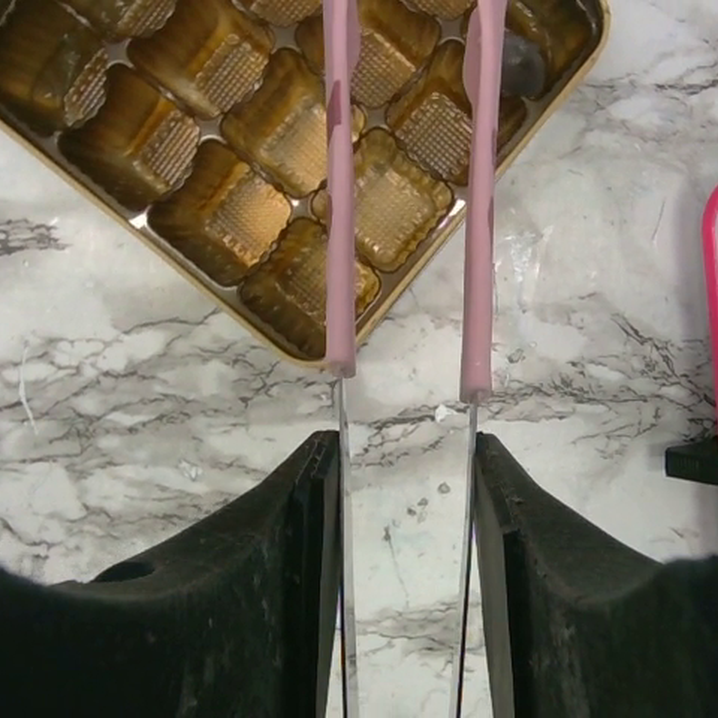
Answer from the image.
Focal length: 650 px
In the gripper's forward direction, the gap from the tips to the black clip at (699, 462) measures 7.1 centimeters.
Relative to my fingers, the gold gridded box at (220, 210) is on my left.
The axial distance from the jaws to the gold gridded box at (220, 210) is 15.5 centimeters.
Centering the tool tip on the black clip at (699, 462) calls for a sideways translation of 12.6 centimeters right.
